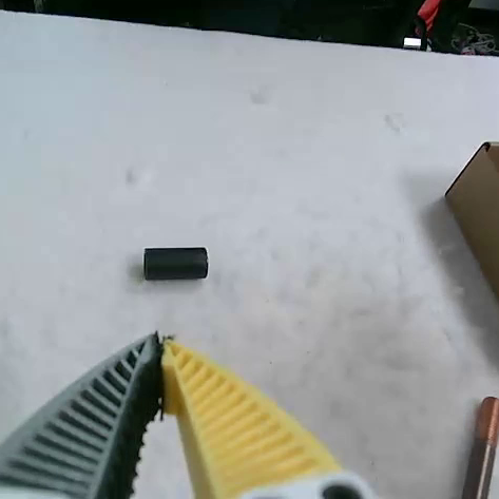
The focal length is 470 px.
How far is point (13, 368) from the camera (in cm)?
23.9
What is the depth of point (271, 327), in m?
0.265
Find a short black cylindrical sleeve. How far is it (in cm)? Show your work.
Position in the image: (176, 263)
Edge pixels: (144, 263), (208, 263)
Span in pixels = 208 − 144 = 64 px
Real span ≈ 3.6 cm
Distance = focal length × real span / span in pixels = 470 × 3.6 / 64 = 26.4 cm
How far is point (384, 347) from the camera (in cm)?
26.3
